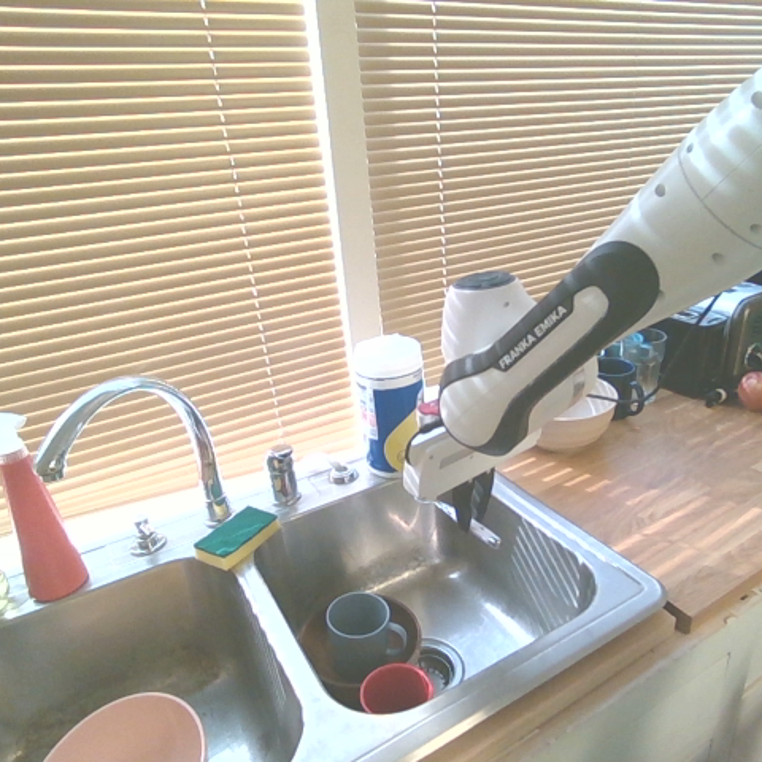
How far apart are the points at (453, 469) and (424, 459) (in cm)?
5.2
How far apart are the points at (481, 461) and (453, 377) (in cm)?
22.0
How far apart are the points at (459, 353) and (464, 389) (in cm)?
11.2
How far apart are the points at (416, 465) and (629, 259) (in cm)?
35.9
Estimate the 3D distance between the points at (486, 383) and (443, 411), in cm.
6.3
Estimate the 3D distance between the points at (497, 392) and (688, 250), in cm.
19.2
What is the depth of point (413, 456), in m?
0.72
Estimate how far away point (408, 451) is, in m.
0.71
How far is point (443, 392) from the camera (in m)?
0.59
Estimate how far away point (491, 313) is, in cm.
65.0
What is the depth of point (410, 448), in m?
0.71
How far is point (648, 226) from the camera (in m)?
0.46
